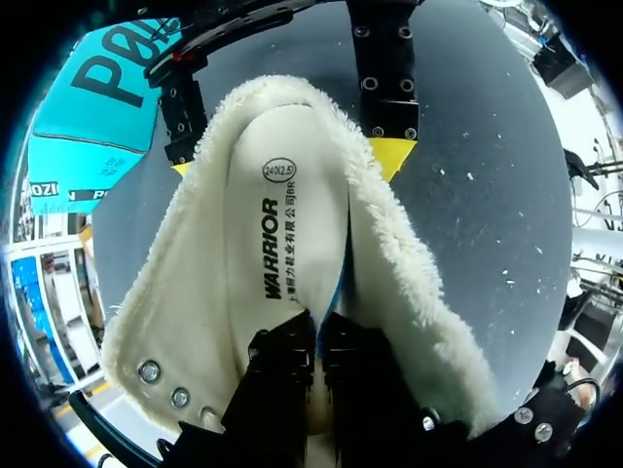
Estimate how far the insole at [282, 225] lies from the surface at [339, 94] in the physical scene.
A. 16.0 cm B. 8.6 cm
B. 8.6 cm
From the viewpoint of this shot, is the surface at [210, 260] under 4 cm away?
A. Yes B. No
B. No
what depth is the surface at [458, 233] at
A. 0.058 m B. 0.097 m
B. 0.097 m
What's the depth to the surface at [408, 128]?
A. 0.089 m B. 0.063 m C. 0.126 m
B. 0.063 m
